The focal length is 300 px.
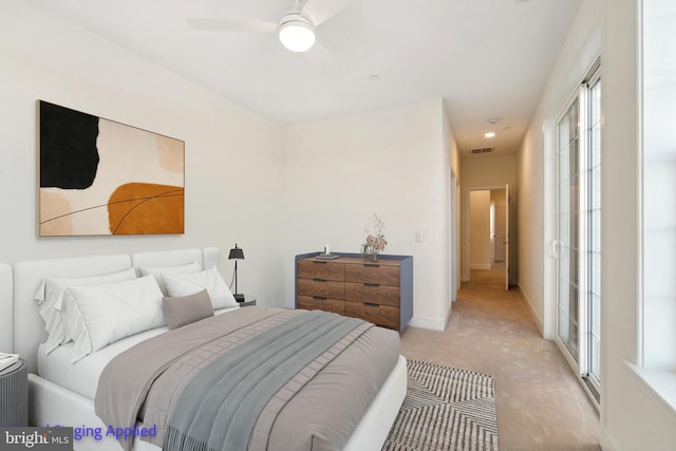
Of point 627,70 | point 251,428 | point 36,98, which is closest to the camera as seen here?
point 251,428

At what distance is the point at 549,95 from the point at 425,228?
1.87 metres

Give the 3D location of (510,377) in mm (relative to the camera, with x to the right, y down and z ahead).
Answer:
(1435, 1264, 2533)

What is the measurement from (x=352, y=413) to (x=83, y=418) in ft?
4.82

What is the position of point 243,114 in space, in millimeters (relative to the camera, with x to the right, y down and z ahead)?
(-1195, -1402, 3854)

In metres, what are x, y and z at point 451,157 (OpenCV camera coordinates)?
(1.76, -1.05, 4.74)

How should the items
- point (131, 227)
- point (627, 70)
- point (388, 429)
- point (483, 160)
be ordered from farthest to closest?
point (483, 160) > point (131, 227) > point (388, 429) > point (627, 70)

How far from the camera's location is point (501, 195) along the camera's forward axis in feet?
30.1

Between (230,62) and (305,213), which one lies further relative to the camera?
(305,213)

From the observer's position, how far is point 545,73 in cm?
310

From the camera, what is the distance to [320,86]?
10.9ft

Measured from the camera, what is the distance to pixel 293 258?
4.55 meters

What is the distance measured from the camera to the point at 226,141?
11.9 ft

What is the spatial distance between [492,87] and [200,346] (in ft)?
12.2

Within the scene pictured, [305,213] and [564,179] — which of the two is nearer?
[564,179]

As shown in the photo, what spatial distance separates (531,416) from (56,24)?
4.25 metres

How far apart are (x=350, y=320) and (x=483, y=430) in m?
1.04

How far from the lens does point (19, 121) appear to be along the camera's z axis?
201 centimetres

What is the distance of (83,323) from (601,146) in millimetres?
3195

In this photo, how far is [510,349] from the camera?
312 centimetres

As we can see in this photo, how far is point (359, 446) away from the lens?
135 cm

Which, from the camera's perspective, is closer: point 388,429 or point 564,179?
point 388,429

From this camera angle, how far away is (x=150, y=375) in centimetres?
148
